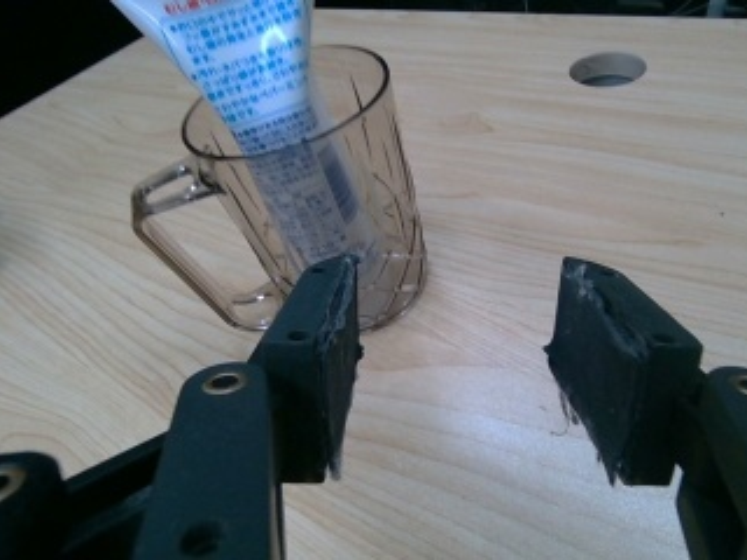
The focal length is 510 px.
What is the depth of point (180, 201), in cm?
17.6
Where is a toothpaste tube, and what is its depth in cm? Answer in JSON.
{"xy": [236, 40], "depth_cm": 14.5}
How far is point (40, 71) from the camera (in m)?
0.674
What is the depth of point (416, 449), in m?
0.188
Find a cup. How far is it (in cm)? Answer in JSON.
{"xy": [353, 148], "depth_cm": 16.4}
